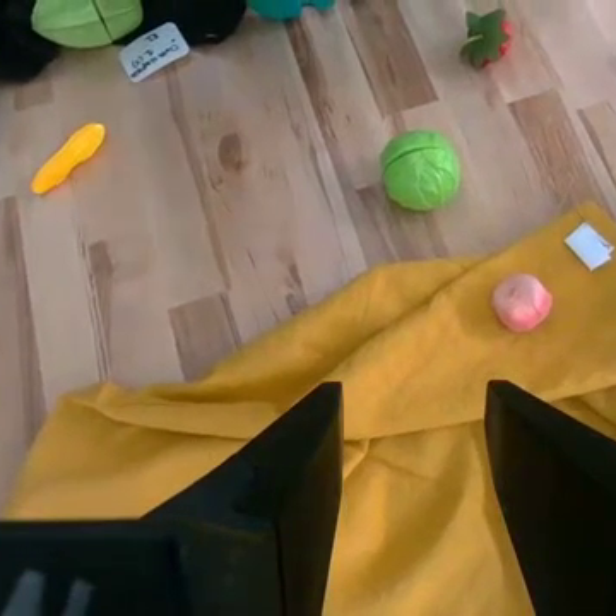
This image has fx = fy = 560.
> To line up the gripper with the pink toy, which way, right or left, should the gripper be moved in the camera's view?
right
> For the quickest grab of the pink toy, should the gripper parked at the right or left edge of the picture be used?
right
